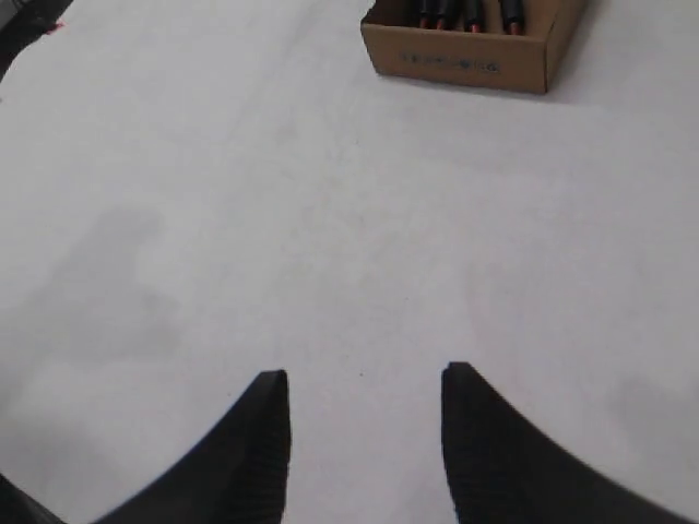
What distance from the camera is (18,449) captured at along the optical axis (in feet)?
1.249

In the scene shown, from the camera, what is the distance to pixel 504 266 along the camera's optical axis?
1.100ft

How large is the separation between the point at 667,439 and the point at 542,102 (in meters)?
0.231

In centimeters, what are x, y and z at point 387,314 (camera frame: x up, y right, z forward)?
(-4.9, 2.0, 34.4)

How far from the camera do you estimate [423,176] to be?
38.7cm

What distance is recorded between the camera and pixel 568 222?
1.104 ft

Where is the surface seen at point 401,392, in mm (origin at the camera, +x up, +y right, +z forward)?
(-90, 26, 316)

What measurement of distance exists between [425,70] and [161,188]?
24.4 centimetres

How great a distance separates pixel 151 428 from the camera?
1.168 ft

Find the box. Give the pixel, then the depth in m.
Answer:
[471,59], 0.382 m

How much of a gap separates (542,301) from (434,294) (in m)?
0.064

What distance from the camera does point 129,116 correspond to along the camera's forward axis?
535 millimetres

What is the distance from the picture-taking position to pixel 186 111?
0.514 m

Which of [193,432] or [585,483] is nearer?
[585,483]

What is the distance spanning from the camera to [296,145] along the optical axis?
1.450 ft

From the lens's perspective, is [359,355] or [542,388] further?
[359,355]

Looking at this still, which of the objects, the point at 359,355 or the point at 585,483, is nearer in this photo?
the point at 585,483

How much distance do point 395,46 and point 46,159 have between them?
1.230 ft
